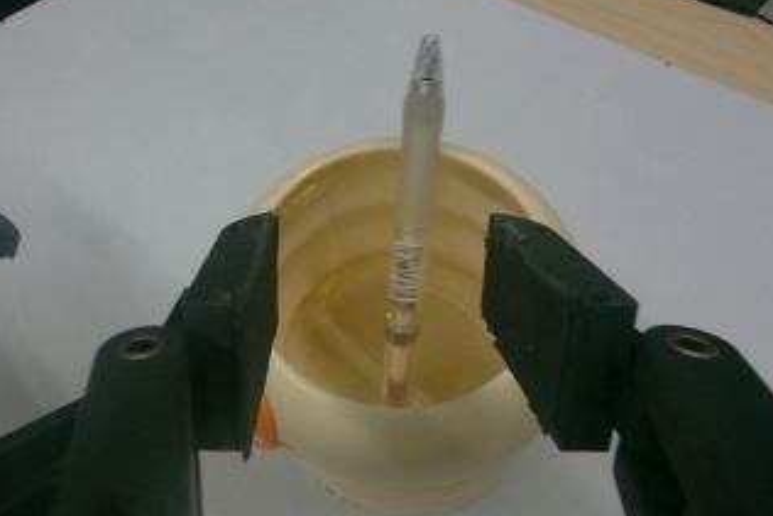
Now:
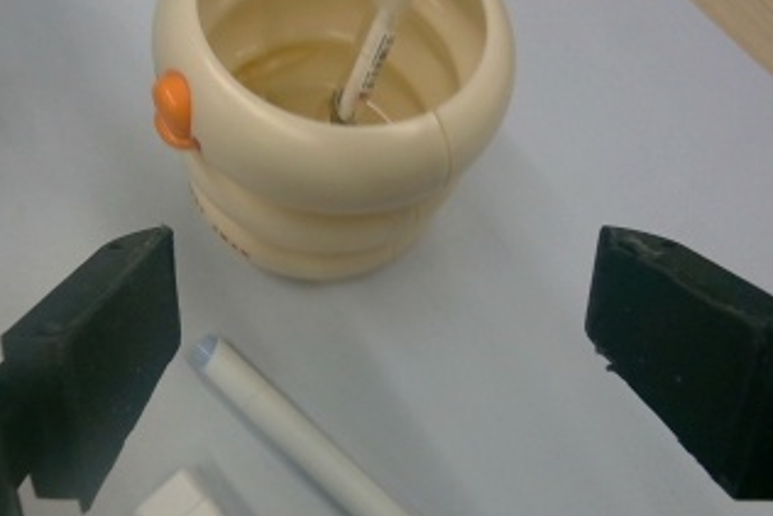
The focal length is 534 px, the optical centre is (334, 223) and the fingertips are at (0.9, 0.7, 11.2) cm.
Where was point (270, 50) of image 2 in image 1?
[321, 276]
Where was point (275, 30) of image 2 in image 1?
[320, 261]
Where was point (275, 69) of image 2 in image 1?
[330, 289]
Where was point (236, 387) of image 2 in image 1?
out of view
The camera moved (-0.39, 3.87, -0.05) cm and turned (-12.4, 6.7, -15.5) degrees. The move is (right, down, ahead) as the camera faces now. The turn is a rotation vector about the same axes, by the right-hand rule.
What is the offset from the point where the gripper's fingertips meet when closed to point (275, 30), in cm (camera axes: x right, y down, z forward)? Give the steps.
In image 1: (320, 261)
Lens distortion: small
With the camera's turn undone = (320, 261) rotated by (12.4, -6.7, 15.5) degrees = (263, 132)
Disparity in y = 132 - 30 = 102 px
Pixels from centre = 132 - 223 = -91 px
Depth = (focal length · move down - pixels from centre · move ahead) / disparity = (534 · 3.87 - (-91) · (-0.05)) / 102 = (2066.58 - 4.55) / 102 = 2062.03 / 102 = 20.2 cm
Right of the camera = (x - centre x) · depth / focal length = (275 - 334) · 20.2 / 534 = -2.2 cm
Down from the camera = (y - centre y) · depth / focal length = (30 - 223) · 20.2 / 534 = -7.3 cm
From the fingertips = (right, down, depth) - fingertips = (-2.2, -7.3, 20.2) - (0.9, 0.7, 11.2) = (-3.1, -8.0, 9.0) cm
Would the fingertips close on that exact spot? no
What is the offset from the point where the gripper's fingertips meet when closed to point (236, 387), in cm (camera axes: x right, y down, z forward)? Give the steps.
In image 1: out of view, so can't triangulate
Depth ≈ 18.6 cm
Right of the camera = (x - centre x) · depth / focal length = (236 - 334) · 18.6 / 534 = -3.4 cm
Down from the camera = (y - centre y) · depth / focal length = (387 - 223) · 18.6 / 534 = 5.7 cm
From the fingertips = (right, down, depth) - fingertips = (-3.4, 5.7, 18.6) - (0.9, 0.7, 11.2) = (-4.3, 5.0, 7.4) cm
Would the fingertips close on that exact spot? no
